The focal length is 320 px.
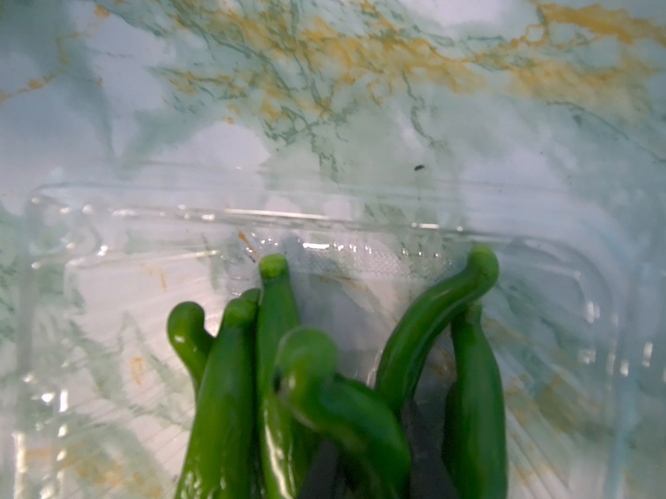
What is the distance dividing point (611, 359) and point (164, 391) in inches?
6.78

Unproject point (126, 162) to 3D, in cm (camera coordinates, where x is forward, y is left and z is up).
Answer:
(13.5, 8.2, 3.3)

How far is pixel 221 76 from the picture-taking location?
0.123m

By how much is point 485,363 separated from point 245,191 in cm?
10.3

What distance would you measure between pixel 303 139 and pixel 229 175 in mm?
32

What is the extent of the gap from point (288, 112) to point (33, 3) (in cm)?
11.3

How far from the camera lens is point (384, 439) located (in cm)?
7.2

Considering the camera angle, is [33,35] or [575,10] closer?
[575,10]

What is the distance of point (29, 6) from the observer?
137 mm

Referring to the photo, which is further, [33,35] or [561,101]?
[33,35]

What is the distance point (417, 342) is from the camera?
102mm

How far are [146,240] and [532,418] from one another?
162 mm

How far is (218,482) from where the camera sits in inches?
3.31

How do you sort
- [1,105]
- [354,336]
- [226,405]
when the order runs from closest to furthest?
[226,405] → [354,336] → [1,105]

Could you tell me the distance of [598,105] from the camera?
0.319 ft

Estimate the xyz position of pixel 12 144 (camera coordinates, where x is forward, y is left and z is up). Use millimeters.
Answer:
(144, 132, 41)

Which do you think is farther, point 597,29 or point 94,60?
point 94,60

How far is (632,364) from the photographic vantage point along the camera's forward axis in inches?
4.02

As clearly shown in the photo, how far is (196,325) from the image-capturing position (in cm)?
11.2

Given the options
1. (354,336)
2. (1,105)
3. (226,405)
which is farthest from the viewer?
(1,105)

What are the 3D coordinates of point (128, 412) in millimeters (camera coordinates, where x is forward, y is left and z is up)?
(145, 85, -64)

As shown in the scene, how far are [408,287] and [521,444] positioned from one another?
0.069m

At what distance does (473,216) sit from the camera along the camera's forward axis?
0.109m
